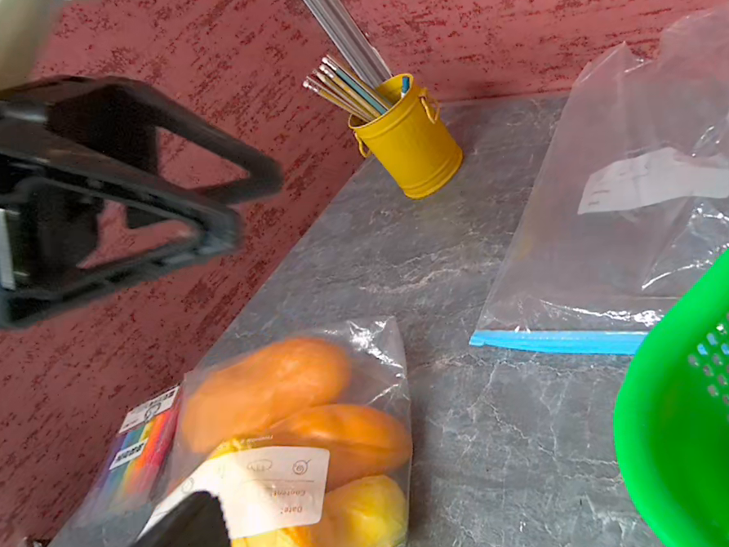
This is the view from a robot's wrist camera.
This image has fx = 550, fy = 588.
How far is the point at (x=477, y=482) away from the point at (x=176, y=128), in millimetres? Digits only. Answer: 291
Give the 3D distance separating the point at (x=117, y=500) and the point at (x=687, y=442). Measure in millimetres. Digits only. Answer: 602
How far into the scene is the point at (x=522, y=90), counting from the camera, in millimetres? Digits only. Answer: 727
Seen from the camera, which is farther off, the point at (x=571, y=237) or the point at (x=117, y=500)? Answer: point at (x=117, y=500)
